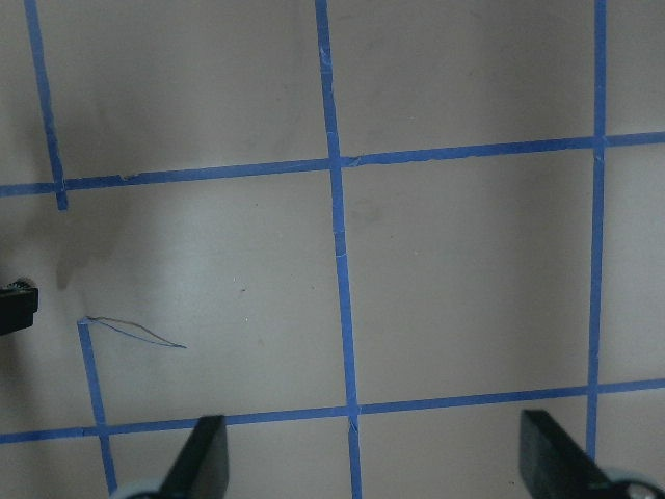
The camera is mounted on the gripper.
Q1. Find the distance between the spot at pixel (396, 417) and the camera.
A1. 47.7 centimeters

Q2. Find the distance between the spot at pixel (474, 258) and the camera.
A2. 44.9 centimeters

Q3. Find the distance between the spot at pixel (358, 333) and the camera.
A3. 46.0 centimeters

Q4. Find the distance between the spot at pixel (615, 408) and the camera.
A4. 48.1 centimeters

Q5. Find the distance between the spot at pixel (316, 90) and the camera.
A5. 41.7 centimeters

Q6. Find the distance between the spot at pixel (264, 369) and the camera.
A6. 46.4 centimeters

